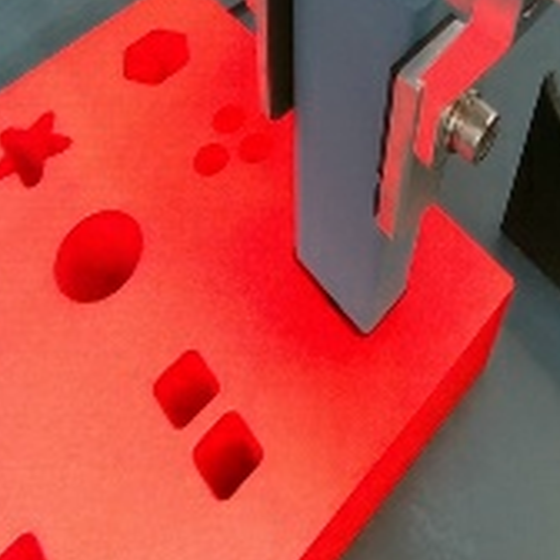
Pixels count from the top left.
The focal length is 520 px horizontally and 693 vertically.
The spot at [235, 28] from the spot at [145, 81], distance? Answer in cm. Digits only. 5.4
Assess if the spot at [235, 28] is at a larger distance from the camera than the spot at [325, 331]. yes
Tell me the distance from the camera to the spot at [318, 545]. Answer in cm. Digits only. 16.9
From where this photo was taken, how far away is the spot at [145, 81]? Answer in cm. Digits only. 28.5
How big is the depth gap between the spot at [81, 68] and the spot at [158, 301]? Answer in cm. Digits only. 6.7
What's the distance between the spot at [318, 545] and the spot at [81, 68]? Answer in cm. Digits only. 21.2
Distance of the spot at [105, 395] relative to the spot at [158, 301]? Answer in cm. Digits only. 3.2
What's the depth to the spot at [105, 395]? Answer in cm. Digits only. 19.0
